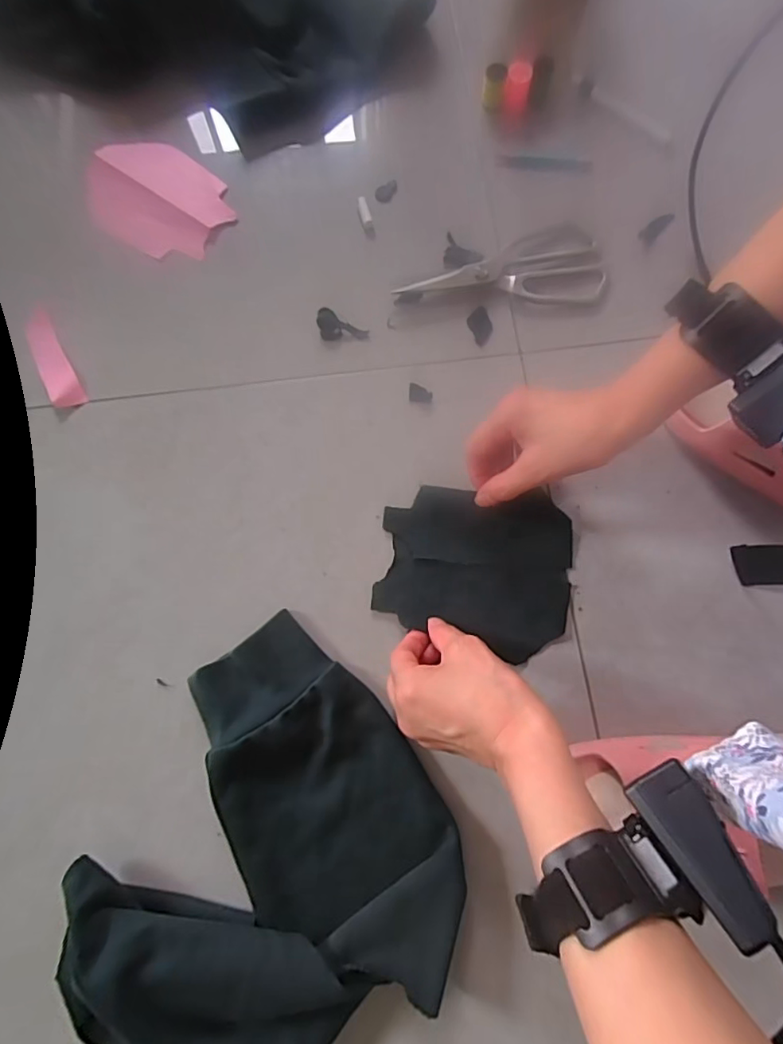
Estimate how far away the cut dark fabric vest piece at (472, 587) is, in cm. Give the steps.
Opposite edges: (372, 587), (569, 587)
Real size ~ 15.5 cm
Size in pixels = 569 - 372 = 197 px
Focal length ~ 520 px
Distance from the camera = focal length * real size / size in pixels = 520 * 15.5 / 197 = 40.9 cm
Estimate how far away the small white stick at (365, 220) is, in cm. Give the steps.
Opposite edges: (360, 197), (370, 238)
Real size ~ 4.0 cm
Size in pixels = sqrt((370 - 360)**2 + (238 - 197)**2) = 42 px
Distance from the camera = focal length * real size / size in pixels = 520 * 4.0 / 42 = 49.5 cm
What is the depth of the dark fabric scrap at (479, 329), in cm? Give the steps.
Opposite edges: (473, 310), (486, 343)
Real size ~ 3.2 cm
Size in pixels = sqrt((486 - 473)**2 + (343 - 310)**2) = 35 px
Distance from the camera = focal length * real size / size in pixels = 520 * 3.2 / 35 = 47.5 cm
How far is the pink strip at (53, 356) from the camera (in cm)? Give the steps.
Opposite edges: (29, 320), (73, 409)
Real size ~ 8.6 cm
Size in pixels = sqrt((73 - 29)**2 + (409 - 320)**2) = 99 px
Distance from the camera = focal length * real size / size in pixels = 520 * 8.6 / 99 = 45.2 cm
